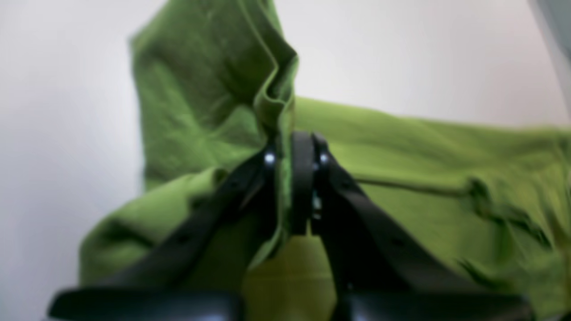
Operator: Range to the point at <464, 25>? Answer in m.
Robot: Its depth is about 0.323 meters.
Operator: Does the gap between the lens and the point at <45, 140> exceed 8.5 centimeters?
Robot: yes
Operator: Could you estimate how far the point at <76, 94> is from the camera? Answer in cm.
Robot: Close to 17.8 centimeters.
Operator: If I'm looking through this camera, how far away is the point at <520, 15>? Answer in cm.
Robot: It's 37.1 centimeters away.
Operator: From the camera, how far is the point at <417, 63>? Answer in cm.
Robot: About 28.0 centimeters.
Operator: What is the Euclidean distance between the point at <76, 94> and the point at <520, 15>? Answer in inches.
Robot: That's roughly 22.9 inches.
